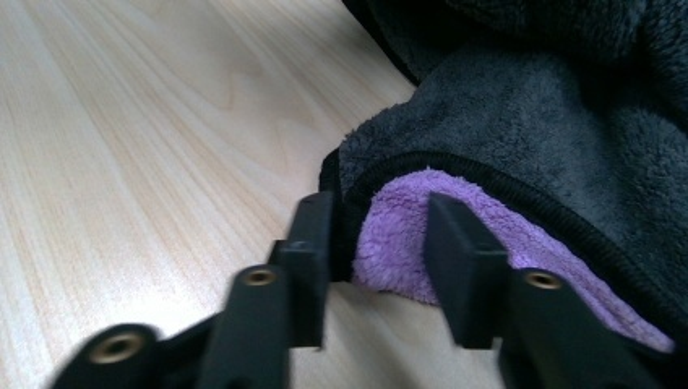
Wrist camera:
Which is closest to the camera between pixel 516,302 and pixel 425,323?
Pixel 516,302 is closer to the camera.
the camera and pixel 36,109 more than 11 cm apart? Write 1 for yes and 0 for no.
1
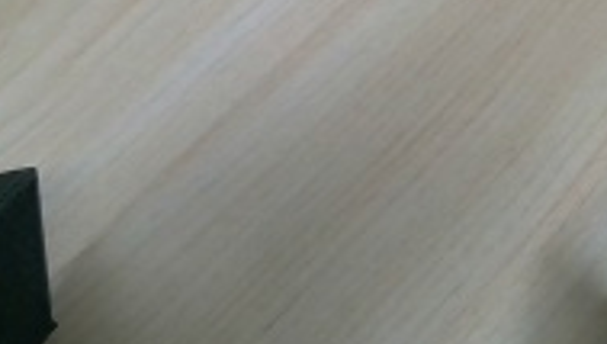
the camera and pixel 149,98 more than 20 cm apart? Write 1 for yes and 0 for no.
0
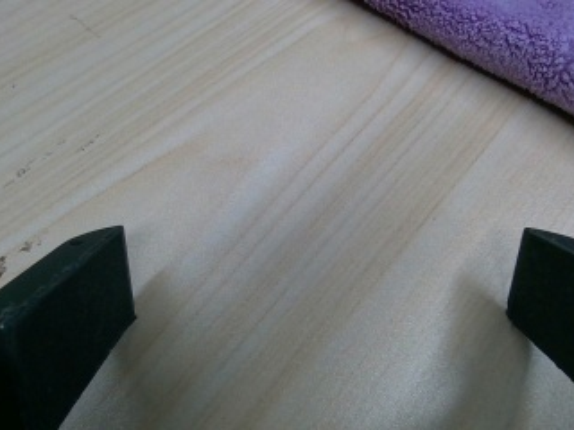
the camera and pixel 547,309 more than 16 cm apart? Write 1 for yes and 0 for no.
0
